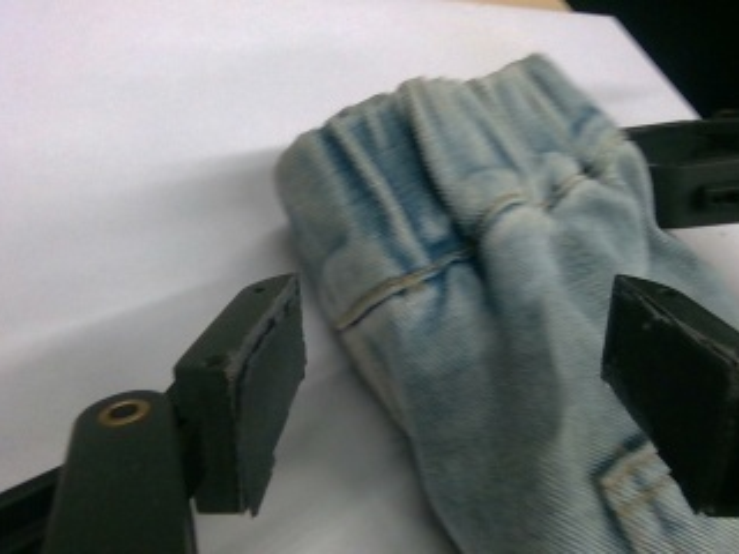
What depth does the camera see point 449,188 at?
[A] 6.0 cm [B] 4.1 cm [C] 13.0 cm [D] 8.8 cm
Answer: C
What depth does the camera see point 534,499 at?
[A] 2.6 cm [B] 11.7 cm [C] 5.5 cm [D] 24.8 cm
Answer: B
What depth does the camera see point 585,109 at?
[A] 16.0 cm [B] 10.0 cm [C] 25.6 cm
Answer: A
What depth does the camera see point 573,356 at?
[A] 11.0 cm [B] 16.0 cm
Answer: A
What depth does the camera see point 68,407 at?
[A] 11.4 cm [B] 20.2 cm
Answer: A
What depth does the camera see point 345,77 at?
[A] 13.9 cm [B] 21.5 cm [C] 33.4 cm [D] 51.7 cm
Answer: B
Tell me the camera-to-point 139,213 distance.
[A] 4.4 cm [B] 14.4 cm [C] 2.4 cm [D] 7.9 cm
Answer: B
